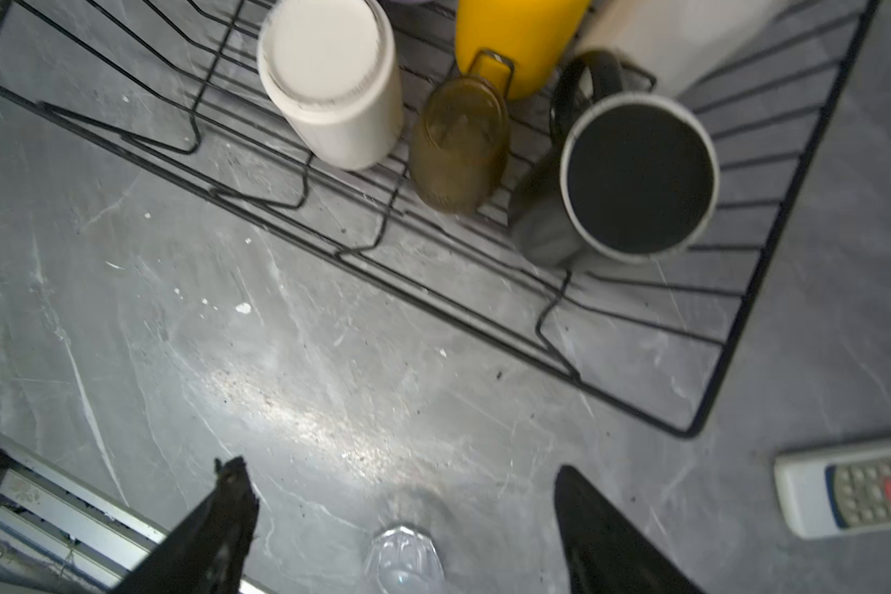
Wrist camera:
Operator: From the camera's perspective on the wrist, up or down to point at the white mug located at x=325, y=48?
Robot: Up.
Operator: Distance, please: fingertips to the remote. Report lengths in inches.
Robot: 14.2 inches.
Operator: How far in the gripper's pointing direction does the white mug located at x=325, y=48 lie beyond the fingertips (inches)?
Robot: 7.0 inches.
